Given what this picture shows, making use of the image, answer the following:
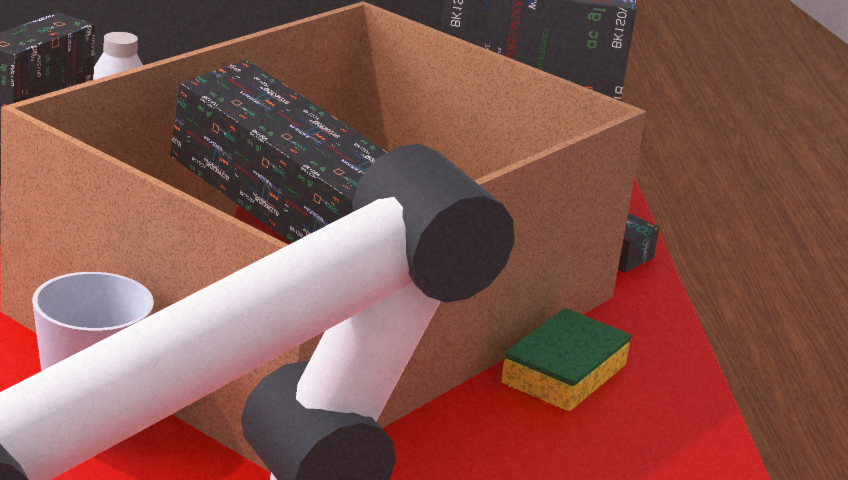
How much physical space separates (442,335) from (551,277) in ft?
0.452

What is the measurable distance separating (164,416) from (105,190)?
12.56 inches

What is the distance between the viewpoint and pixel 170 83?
1391 mm

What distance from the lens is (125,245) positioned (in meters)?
1.225

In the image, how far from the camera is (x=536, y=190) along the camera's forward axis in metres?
1.309

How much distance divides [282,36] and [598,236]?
315mm

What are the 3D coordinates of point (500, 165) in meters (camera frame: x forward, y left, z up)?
(1.505, -0.065, 0.064)

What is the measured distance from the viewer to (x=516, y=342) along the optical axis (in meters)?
1.373

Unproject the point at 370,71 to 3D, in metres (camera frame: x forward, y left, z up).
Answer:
(1.568, 0.048, 0.150)

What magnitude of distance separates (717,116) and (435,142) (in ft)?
9.146

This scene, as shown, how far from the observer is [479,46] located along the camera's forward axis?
1490mm

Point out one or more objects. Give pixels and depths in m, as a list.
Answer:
- sponge (565,359): 1.319 m

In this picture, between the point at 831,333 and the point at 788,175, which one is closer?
the point at 831,333

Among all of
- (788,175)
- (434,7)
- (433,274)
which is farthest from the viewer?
(788,175)

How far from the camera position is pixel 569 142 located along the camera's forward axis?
132.8 cm

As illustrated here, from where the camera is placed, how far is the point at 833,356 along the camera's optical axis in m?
3.241

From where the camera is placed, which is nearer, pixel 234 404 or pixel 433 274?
pixel 433 274

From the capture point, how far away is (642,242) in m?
1.522
